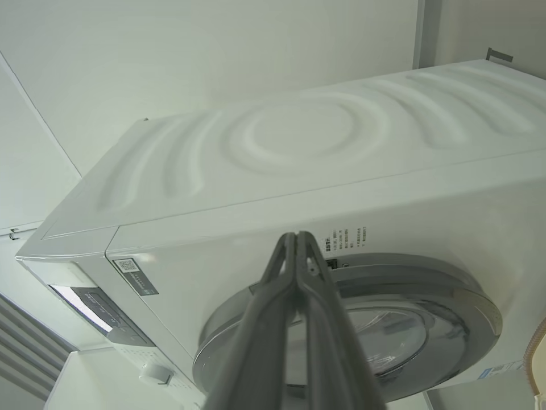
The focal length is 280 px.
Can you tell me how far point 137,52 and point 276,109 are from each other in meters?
0.460

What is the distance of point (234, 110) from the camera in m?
0.545

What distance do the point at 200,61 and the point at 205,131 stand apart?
372 mm

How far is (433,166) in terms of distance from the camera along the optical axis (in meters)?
0.317

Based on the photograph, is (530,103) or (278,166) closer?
(278,166)

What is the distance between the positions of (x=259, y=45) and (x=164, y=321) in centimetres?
69.0

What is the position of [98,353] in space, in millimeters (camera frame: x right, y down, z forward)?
(-869, 740, 1478)

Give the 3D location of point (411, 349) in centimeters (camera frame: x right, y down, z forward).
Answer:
(25.6, 26.9, 50.3)

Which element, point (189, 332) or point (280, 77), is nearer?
point (189, 332)

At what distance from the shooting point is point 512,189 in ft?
0.903

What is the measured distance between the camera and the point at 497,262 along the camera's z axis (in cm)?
34.5

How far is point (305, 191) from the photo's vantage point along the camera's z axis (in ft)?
1.040

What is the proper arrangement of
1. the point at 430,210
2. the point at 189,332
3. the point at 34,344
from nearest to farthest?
1. the point at 430,210
2. the point at 189,332
3. the point at 34,344

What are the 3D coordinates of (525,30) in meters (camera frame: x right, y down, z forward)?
(0.504, -0.351, 0.506)

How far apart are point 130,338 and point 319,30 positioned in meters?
0.789

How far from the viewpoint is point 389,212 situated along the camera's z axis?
0.287m

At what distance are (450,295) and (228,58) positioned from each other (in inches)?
29.47

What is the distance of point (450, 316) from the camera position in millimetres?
357

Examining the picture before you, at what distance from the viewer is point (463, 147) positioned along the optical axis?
33.7 cm

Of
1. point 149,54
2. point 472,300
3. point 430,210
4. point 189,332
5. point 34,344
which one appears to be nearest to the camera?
point 430,210

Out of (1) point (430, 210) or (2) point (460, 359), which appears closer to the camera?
(1) point (430, 210)

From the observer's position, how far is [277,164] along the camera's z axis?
36.9 cm

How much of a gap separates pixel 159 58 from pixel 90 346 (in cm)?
140.7
